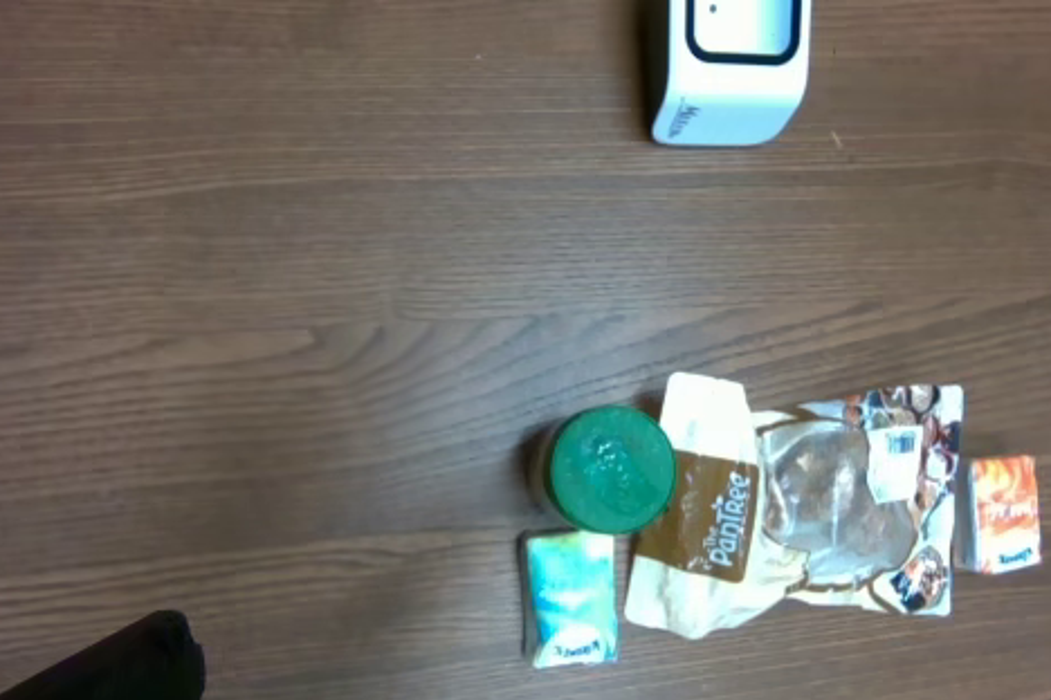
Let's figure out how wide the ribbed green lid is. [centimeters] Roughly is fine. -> 6
